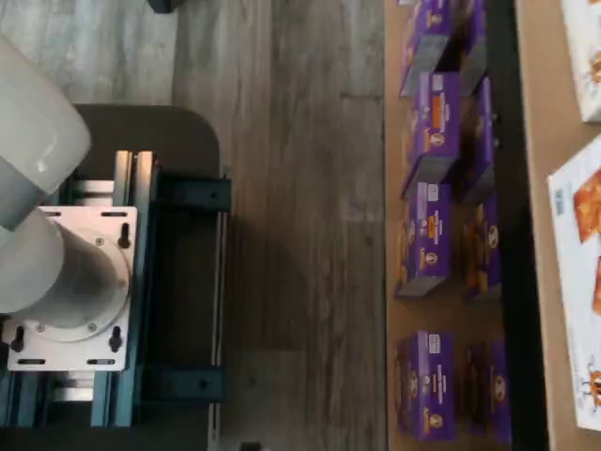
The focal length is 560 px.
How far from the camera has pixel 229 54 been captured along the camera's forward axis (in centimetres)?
118.3

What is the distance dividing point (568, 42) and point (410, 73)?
0.649m

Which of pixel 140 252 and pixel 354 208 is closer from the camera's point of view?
pixel 140 252

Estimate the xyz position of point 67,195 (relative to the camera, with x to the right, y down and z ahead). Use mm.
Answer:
(-303, -50, 716)

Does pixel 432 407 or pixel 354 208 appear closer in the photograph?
pixel 432 407

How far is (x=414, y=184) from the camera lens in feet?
3.111

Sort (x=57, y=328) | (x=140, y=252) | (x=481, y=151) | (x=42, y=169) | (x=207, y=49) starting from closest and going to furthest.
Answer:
(x=42, y=169), (x=57, y=328), (x=140, y=252), (x=481, y=151), (x=207, y=49)

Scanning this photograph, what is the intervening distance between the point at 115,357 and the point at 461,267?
0.606 m

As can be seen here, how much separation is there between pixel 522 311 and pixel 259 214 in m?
0.776

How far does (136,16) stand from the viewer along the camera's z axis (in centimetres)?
120.3

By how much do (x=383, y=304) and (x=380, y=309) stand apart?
0.011m

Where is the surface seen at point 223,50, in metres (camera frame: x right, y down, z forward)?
(-0.178, -0.386, 1.185)

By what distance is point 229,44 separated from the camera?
1188 mm

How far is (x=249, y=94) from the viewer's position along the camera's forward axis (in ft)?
3.804

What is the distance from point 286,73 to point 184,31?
0.236 m

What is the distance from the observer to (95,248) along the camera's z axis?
0.618 meters

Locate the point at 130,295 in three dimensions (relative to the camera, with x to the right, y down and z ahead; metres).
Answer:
(-0.202, 0.067, 0.642)

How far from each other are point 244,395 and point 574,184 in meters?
0.804

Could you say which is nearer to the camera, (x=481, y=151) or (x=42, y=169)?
(x=42, y=169)

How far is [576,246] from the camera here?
301 mm

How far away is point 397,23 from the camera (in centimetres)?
114.0

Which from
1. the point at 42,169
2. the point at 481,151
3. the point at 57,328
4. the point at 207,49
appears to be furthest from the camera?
the point at 207,49

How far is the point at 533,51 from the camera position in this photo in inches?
14.33
